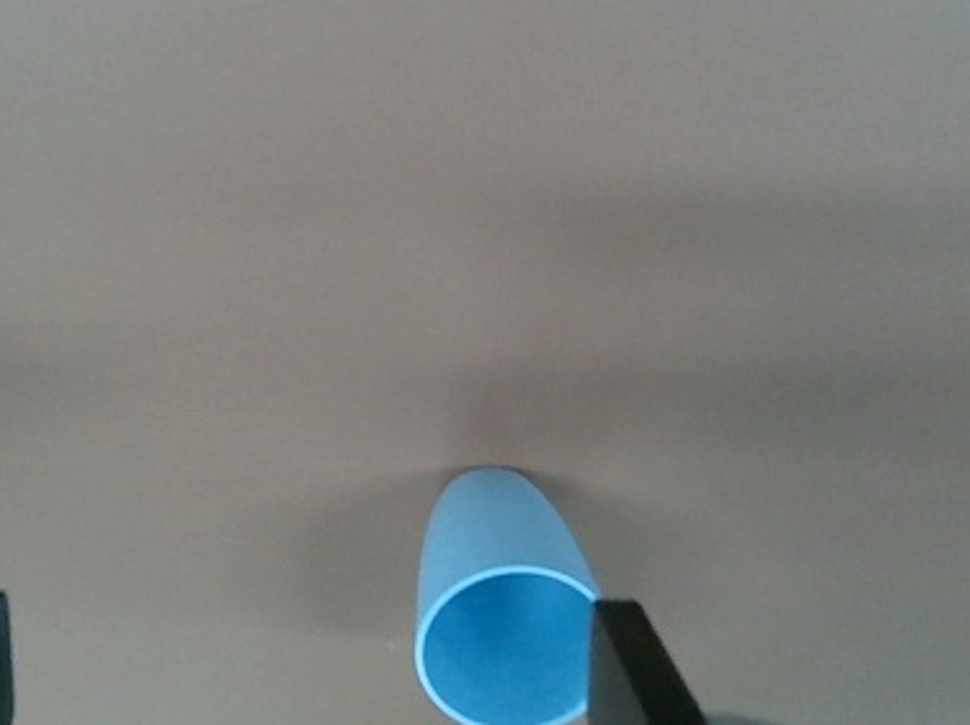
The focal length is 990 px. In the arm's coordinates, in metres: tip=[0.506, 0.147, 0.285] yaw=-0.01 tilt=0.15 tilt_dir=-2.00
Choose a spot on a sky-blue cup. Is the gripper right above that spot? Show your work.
Sky-blue cup: at (538, 601)
Where the gripper would land: (381, 234)
Error right in the image ≈ 0.072 m
Error up in the image ≈ -0.164 m
Image right, in the arm's axes = (cos(yaw), sin(yaw)) = (cos(-0.01), sin(-0.01)) = (1.000, -0.010)
Image up, in the arm's axes = (-sin(yaw), cos(yaw)) = (0.010, 1.000)
Move = error right × image right + error up × image up = 0.072 × (1.000, -0.010) + (-0.164) × (0.010, 1.000) = (0.070, -0.165) m
Goal = tip + move = (0.506, 0.147) + (0.070, -0.165) = (0.576, -0.018) m
Distance to move = √(0.070² + (-0.165)²) = 0.179 m
Lined up (within 0.02 m)? 0.179 ≥ 0.02, so no
